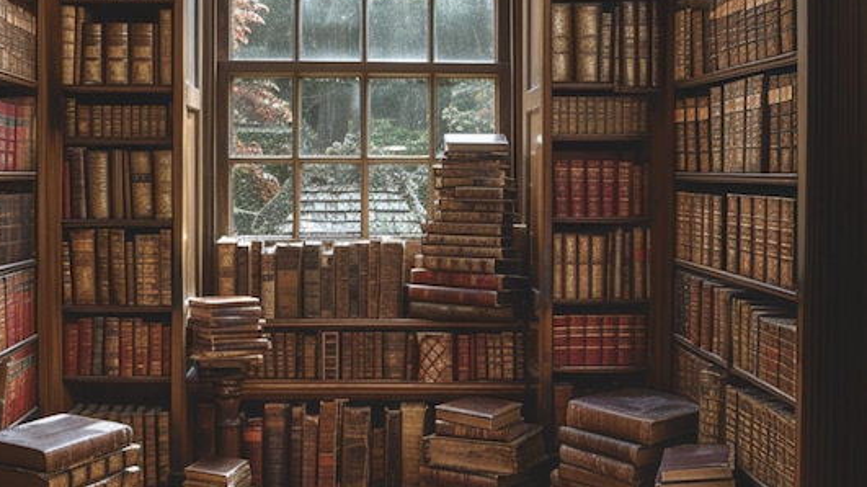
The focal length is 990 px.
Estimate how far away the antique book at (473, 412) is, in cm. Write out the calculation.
Endpoints: (434, 410), (522, 416)
True size ~ 37.1 cm
Apparent size = sqrt((522 - 434)**2 + (416 - 410)**2) = 88 px
Distance = focal length * true size / apparent size = 990 * 37.1 / 88 = 417.4 cm
